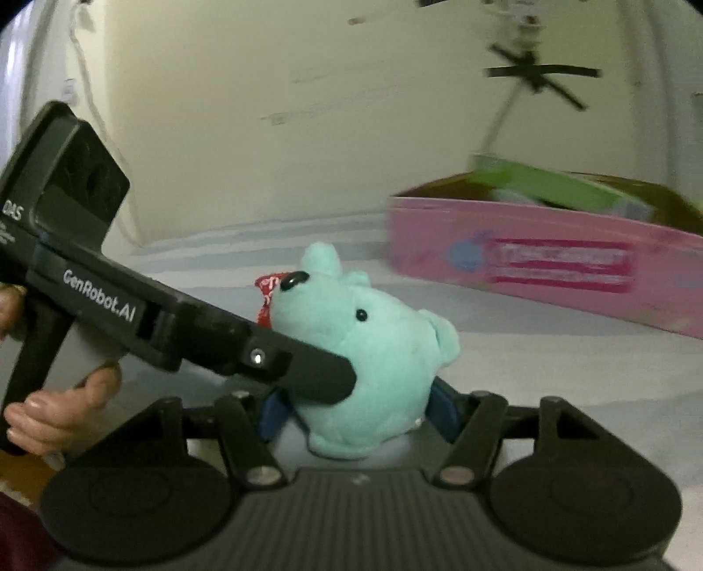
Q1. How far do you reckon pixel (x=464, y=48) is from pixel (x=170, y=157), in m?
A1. ~0.664 m.

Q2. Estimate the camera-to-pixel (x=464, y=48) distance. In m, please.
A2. ~0.455 m.

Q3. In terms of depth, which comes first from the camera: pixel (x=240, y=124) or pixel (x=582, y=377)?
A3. Pixel (x=582, y=377).

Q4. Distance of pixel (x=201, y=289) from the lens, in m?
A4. ~0.376 m.

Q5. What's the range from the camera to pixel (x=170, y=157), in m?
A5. ~0.628 m.

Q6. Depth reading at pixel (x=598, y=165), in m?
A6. ~0.483 m.

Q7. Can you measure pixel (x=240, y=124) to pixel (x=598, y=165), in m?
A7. ~0.731 m.

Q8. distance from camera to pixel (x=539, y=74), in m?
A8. ~0.443 m.

